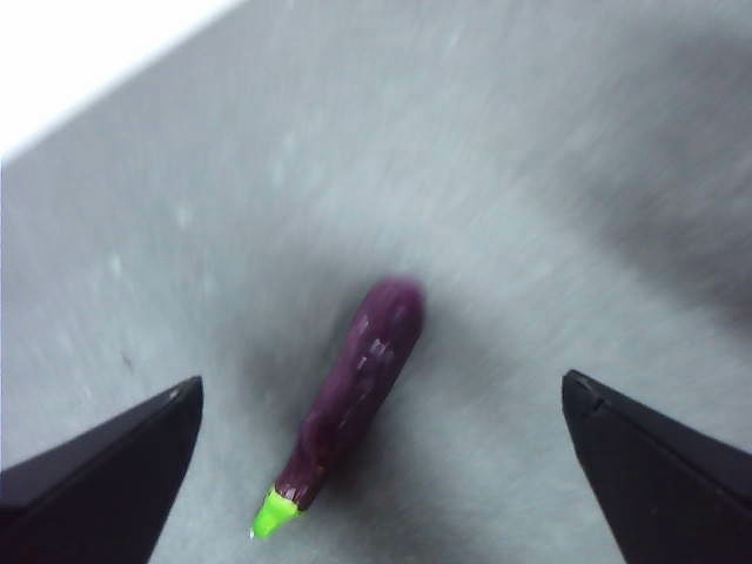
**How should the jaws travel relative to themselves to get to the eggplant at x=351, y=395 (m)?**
left by 0.019, then down by 0.098, then forward by 0.152

